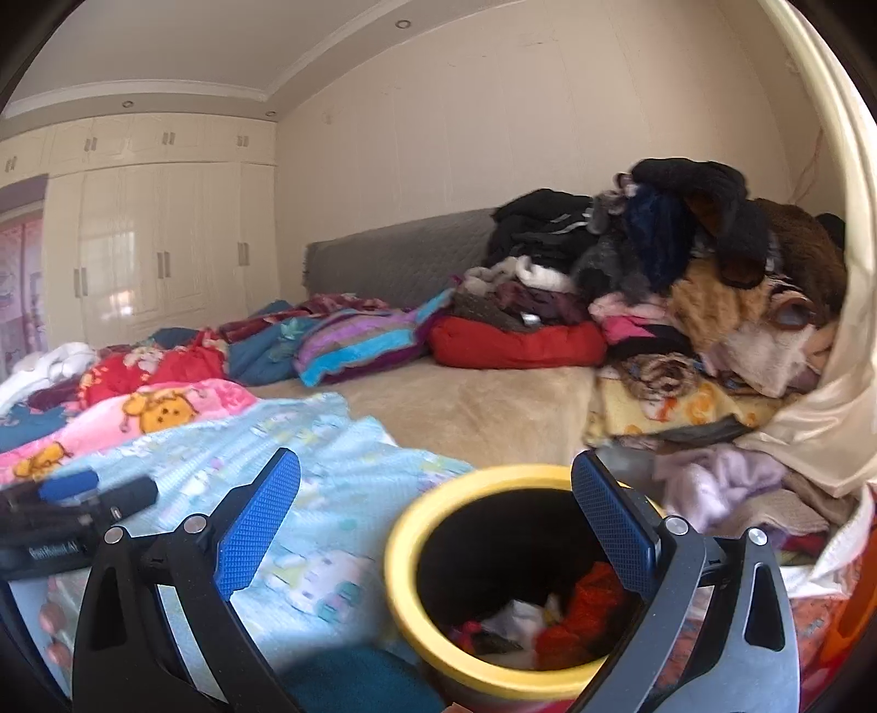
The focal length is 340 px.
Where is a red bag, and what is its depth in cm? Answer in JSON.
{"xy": [461, 343], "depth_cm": 94.7}
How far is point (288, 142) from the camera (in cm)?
258.6
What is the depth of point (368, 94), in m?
1.981
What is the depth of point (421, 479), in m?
0.418
